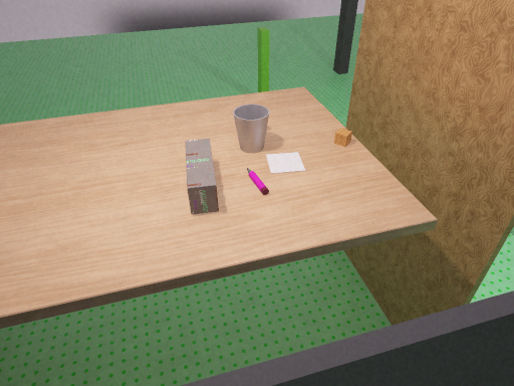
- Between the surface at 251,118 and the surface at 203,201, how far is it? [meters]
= 0.32
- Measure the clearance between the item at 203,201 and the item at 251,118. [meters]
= 0.08
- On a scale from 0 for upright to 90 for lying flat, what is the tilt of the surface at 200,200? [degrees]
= 0
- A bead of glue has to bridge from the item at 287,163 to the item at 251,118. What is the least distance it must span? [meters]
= 0.02
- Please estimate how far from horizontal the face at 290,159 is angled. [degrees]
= 0
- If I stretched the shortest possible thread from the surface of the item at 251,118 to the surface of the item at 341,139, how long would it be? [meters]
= 0.18
